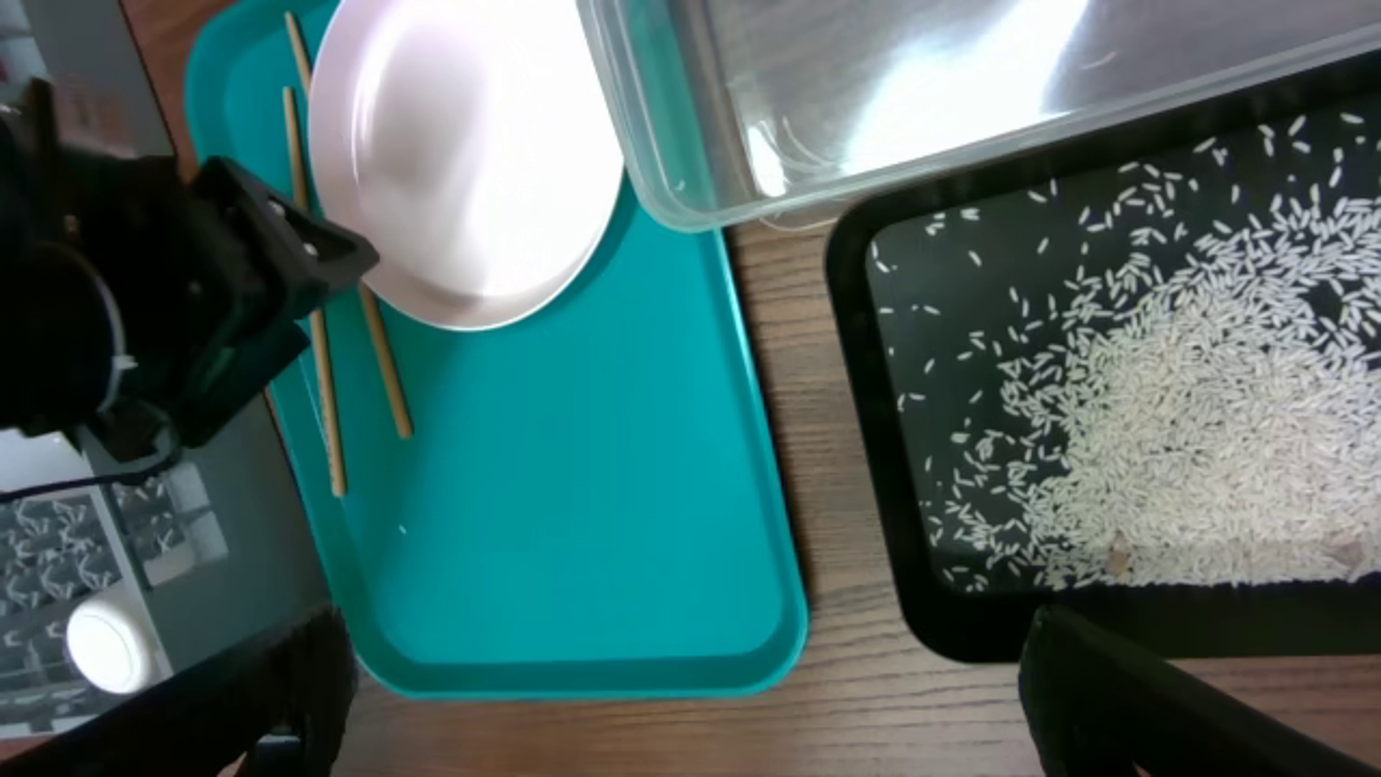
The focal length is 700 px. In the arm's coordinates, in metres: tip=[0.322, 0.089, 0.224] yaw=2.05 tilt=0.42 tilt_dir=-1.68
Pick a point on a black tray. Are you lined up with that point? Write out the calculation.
Black tray: at (1302, 618)
Going straight down, the gripper lands at: (866, 369)
Error right in the image ≈ 0.162 m
Error up in the image ≈ -0.079 m
Image right, in the arm's axes = (cos(yaw), sin(yaw)) = (cos(2.05), sin(2.05)) = (-0.461, 0.887)
Image up, in the arm's axes = (-sin(yaw), cos(yaw)) = (-0.887, -0.461)
Move = error right × image right + error up × image up = 0.162 × (-0.461, 0.887) + (-0.079) × (-0.887, -0.461) = (-0.005, 0.180) m
Target = tip + move = (0.322, 0.089) + (-0.005, 0.180) = (0.317, 0.269) m
Distance to move = √((-0.005)² + 0.180²) = 0.180 m
Lined up (within 0.02 m)? 0.180 ≥ 0.02, so no
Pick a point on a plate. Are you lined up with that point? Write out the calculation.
Plate: at (467, 160)
Going straight down, the gripper lands at: (866, 369)
Error right in the image ≈ -0.205 m
Error up in the image ≈ 0.094 m
Image right, in the arm's axes = (cos(yaw), sin(yaw)) = (cos(2.05), sin(2.05)) = (-0.461, 0.887)
Image up, in the arm's axes = (-sin(yaw), cos(yaw)) = (-0.887, -0.461)
Move = error right × image right + error up × image up = -0.205 × (-0.461, 0.887) + 0.094 × (-0.887, -0.461) = (0.011, -0.225) m
Target = tip + move = (0.322, 0.089) + (0.011, -0.225) = (0.333, -0.136) m
Distance to move = √(0.011² + (-0.225)²) = 0.225 m
Lined up (within 0.02 m)? 0.225 ≥ 0.02, so no
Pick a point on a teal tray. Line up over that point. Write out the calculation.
Teal tray: at (553, 540)
Going straight down, the gripper lands at: (866, 369)
Error right in the image ≈ -0.163 m
Error up in the image ≈ -0.107 m
Image right, in the arm's axes = (cos(yaw), sin(yaw)) = (cos(2.05), sin(2.05)) = (-0.461, 0.887)
Image up, in the arm's axes = (-sin(yaw), cos(yaw)) = (-0.887, -0.461)
Move = error right × image right + error up × image up = -0.163 × (-0.461, 0.887) + (-0.107) × (-0.887, -0.461) = (0.170, -0.095) m
Target = tip + move = (0.322, 0.089) + (0.170, -0.095) = (0.492, -0.006) m
Distance to move = √(0.170² + (-0.095)²) = 0.195 m
Already lined up (within 0.02 m)? 0.195 ≥ 0.02, so no
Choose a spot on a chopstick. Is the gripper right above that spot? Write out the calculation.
Chopstick: at (380, 333)
Going straight down, the gripper lands at: (866, 369)
Error right in the image ≈ -0.271 m
Error up in the image ≈ 0.002 m
Image right, in the arm's axes = (cos(yaw), sin(yaw)) = (cos(2.05), sin(2.05)) = (-0.461, 0.887)
Image up, in the arm's axes = (-sin(yaw), cos(yaw)) = (-0.887, -0.461)
Move = error right × image right + error up × image up = -0.271 × (-0.461, 0.887) + 0.002 × (-0.887, -0.461) = (0.123, -0.241) m
Target = tip + move = (0.322, 0.089) + (0.123, -0.241) = (0.445, -0.152) m
Distance to move = √(0.123² + (-0.241)²) = 0.271 m
Lined up (within 0.02 m)? 0.271 ≥ 0.02, so no
